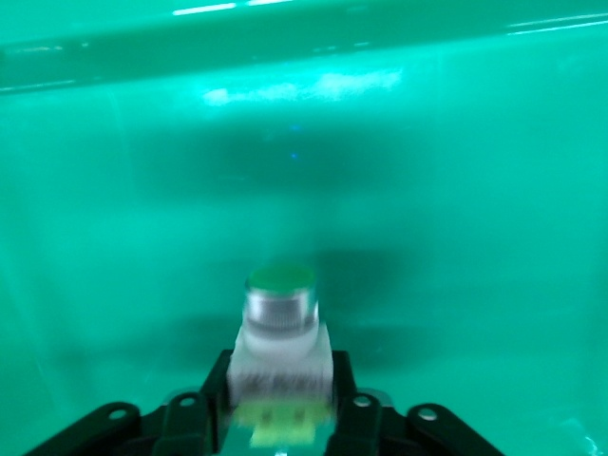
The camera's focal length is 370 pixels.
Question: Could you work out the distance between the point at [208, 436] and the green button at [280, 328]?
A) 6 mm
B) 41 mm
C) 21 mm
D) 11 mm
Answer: B) 41 mm

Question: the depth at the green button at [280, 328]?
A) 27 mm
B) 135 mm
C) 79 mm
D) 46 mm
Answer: B) 135 mm

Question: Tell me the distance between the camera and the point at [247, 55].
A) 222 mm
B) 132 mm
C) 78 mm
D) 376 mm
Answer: B) 132 mm

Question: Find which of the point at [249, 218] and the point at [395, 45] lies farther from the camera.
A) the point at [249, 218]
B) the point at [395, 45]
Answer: A) the point at [249, 218]

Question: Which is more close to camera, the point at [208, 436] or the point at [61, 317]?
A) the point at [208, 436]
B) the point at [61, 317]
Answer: A) the point at [208, 436]

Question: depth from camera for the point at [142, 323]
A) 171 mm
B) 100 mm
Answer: A) 171 mm

